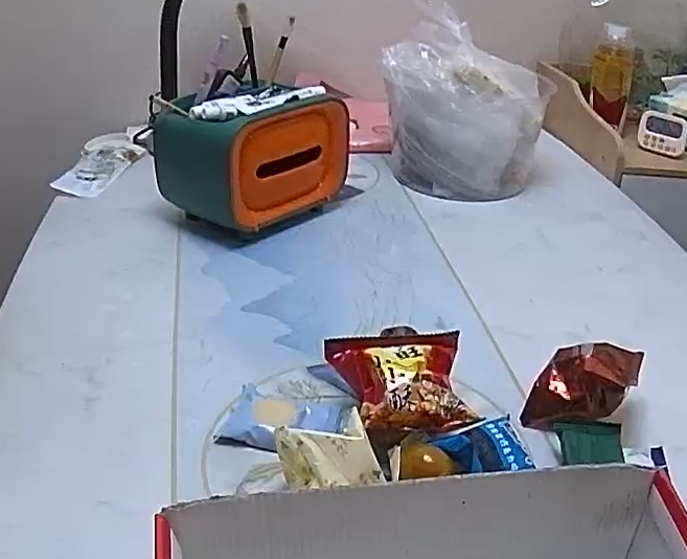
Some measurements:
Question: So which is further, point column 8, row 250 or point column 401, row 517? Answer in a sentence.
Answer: Comparing how far point column 8, row 250 and point column 401, row 517 are from the camera, the farther is point column 8, row 250.

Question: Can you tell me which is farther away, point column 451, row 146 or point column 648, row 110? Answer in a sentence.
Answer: From the camera's viewpoint, the farther of point column 451, row 146 and point column 648, row 110 is point column 648, row 110.

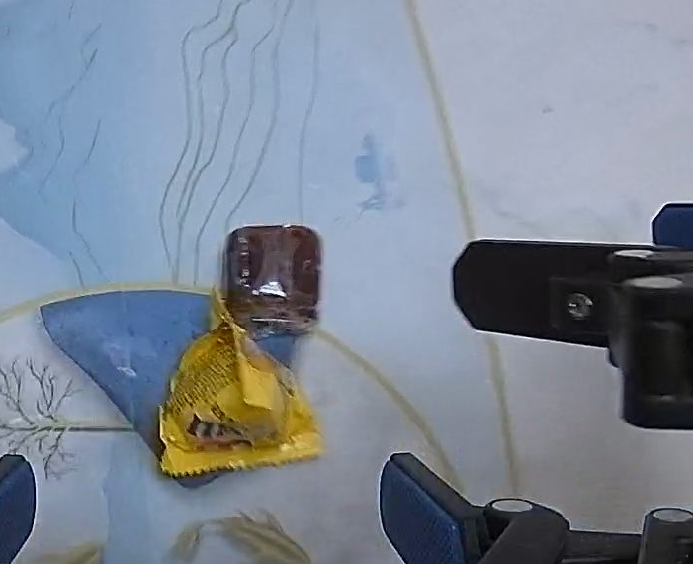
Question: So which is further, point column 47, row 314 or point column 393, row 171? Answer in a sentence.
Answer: Comparing how far point column 47, row 314 and point column 393, row 171 are from the camera, the farther is point column 393, row 171.

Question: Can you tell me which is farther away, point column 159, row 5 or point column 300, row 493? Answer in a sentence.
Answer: From the camera's viewpoint, the farther of point column 159, row 5 and point column 300, row 493 is point column 159, row 5.

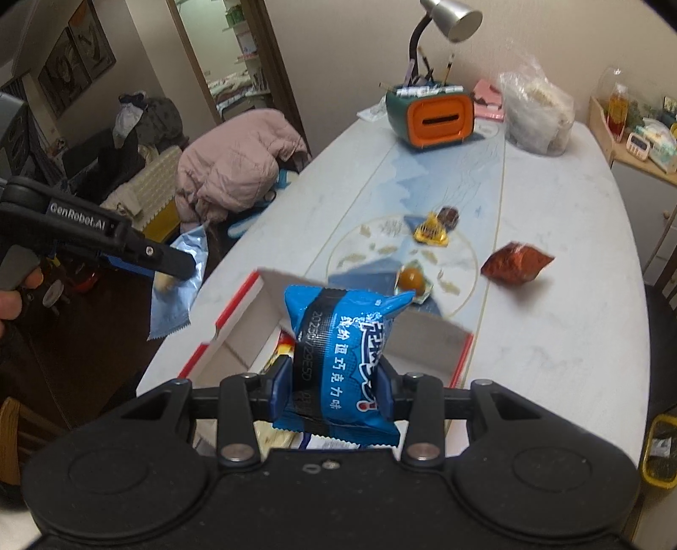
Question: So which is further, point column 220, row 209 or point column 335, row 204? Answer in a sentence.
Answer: Comparing how far point column 220, row 209 and point column 335, row 204 are from the camera, the farther is point column 220, row 209.

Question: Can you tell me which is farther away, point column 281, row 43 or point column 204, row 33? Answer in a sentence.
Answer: From the camera's viewpoint, the farther of point column 281, row 43 and point column 204, row 33 is point column 204, row 33.

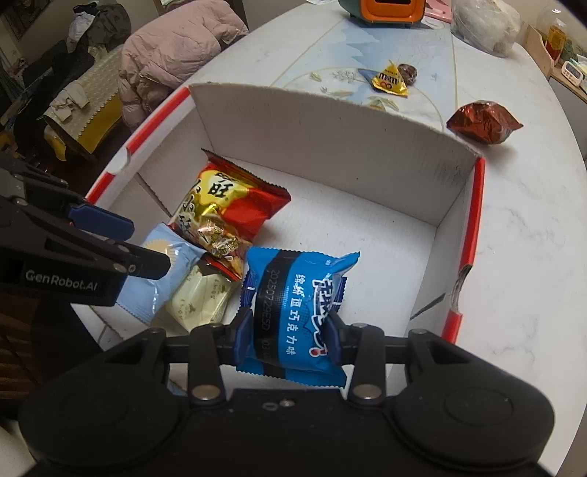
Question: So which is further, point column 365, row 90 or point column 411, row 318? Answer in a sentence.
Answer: Comparing how far point column 365, row 90 and point column 411, row 318 are from the camera, the farther is point column 365, row 90.

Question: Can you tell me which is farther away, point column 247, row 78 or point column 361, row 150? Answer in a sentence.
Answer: From the camera's viewpoint, the farther of point column 247, row 78 and point column 361, row 150 is point column 247, row 78.

